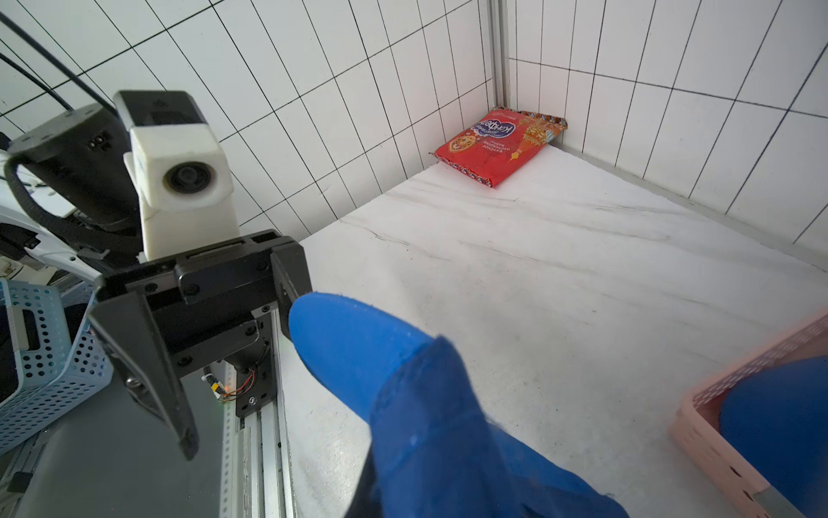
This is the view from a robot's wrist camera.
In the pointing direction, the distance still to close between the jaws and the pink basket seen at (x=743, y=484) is 7.4 centimetres.
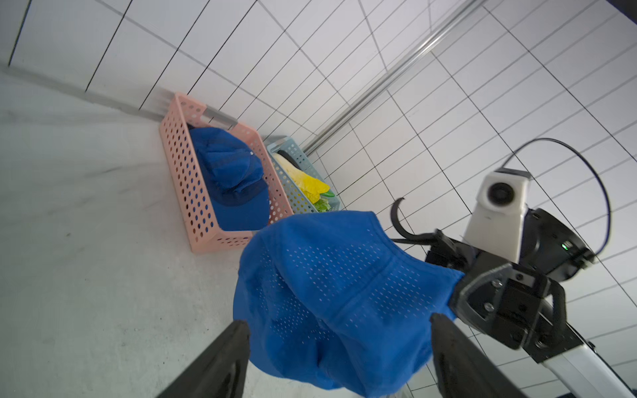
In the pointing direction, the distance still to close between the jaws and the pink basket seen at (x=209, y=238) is 22.3 centimetres.
